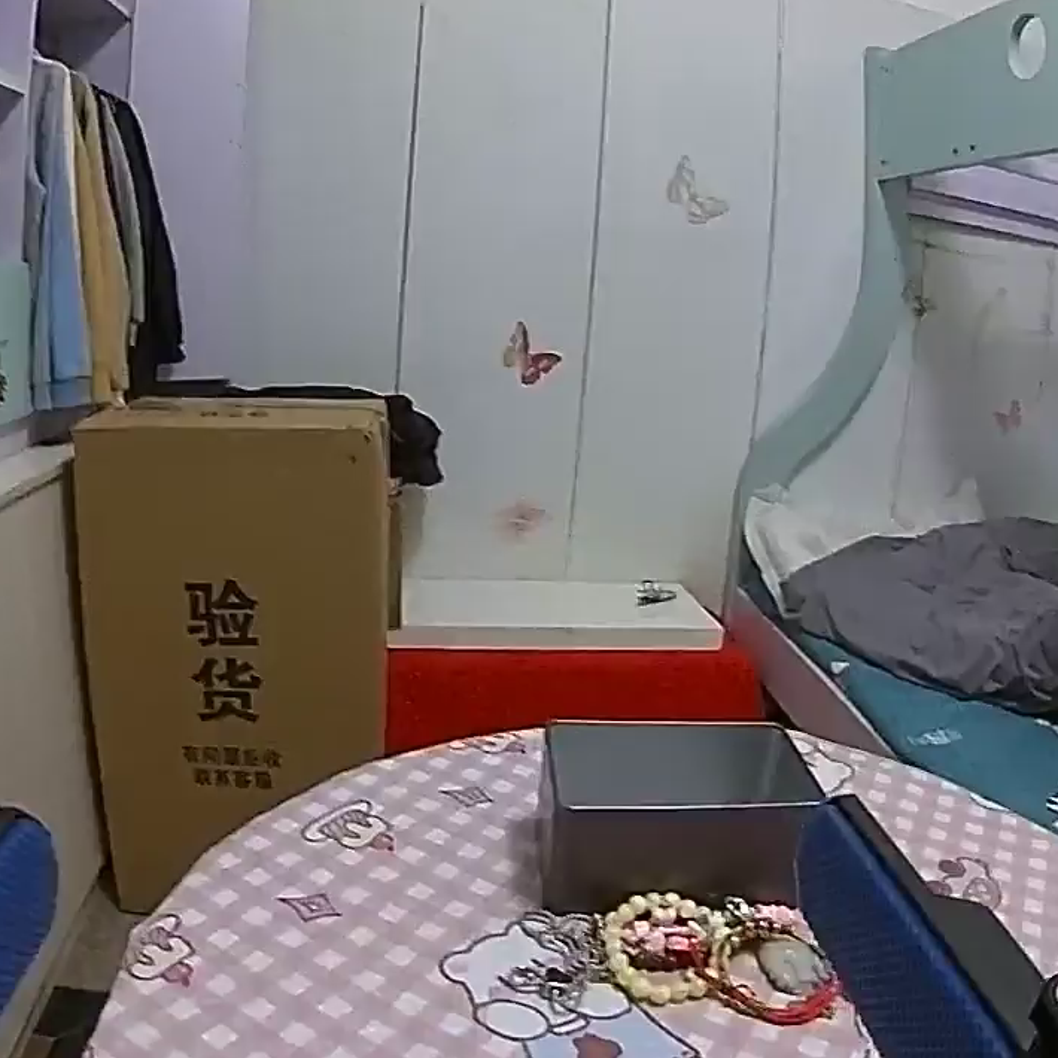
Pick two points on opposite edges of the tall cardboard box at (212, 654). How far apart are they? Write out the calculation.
Actual size ≈ 45.0 cm
Endpoints: (87, 659), (385, 648)
Size in the image = √((385 - 87)² + (659 - 648)²) = 298 px
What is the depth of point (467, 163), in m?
1.801
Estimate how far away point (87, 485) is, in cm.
123.8
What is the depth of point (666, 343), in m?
1.913
